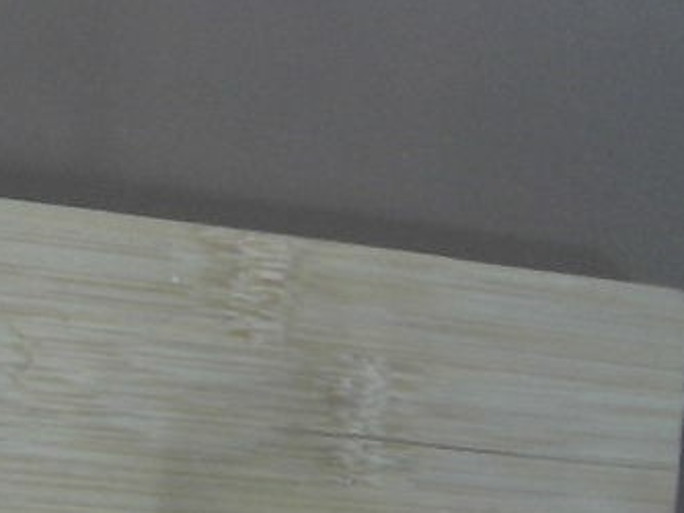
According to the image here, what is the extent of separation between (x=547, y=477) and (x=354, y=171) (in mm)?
67

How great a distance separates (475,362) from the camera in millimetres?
178

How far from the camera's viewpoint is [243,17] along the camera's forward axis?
0.18 meters

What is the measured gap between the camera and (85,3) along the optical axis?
17.6 cm

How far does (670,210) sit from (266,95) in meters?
0.09

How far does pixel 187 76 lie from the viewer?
18.1 centimetres

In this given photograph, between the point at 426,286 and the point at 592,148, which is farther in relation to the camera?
the point at 592,148

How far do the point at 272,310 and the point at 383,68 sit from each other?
5.6 centimetres

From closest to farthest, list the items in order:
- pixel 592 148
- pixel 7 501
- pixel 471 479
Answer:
pixel 7 501, pixel 471 479, pixel 592 148

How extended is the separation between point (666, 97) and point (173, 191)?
0.11 m

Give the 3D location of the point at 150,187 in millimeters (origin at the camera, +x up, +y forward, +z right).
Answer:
(13, 179, -36)

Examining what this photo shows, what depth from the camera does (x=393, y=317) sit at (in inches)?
6.84

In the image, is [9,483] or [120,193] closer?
[9,483]

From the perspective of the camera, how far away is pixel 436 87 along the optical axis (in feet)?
0.64

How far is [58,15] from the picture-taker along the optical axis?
6.88 inches

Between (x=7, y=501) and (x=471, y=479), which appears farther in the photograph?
(x=471, y=479)

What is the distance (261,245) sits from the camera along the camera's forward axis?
168mm

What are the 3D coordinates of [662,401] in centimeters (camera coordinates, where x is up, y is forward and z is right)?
(-2.7, 18.7, 6.0)

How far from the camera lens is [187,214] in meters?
0.18

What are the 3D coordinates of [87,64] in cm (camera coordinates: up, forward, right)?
(3.6, 17.6, -4.8)

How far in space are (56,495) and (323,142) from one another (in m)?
0.08

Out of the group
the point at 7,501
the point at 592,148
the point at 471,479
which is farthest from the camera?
the point at 592,148
